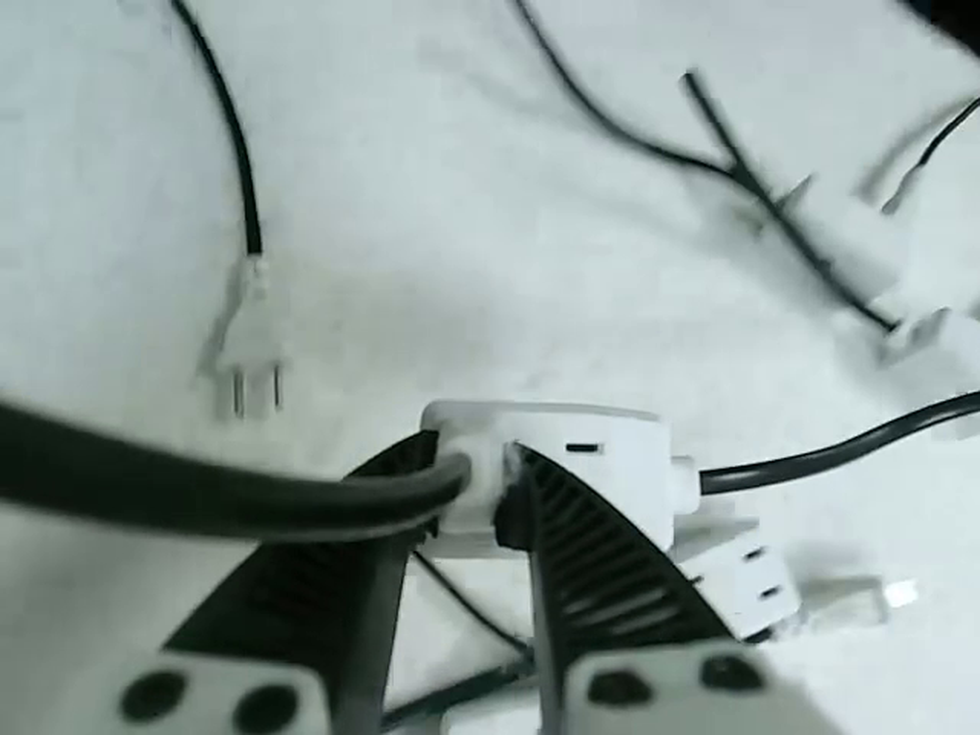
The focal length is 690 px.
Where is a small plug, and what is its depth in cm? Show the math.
Location: (253, 356)
Endpoints: (250, 256), (250, 395)
Size in the image = 395 - 256 = 139 px
Real size ≈ 4.8 cm
Distance = focal length * real size / size in the image = 690 * 4.8 / 139 = 23.8 cm
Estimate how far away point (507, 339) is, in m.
0.248
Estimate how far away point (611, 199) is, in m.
0.271
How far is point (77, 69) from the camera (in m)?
0.249
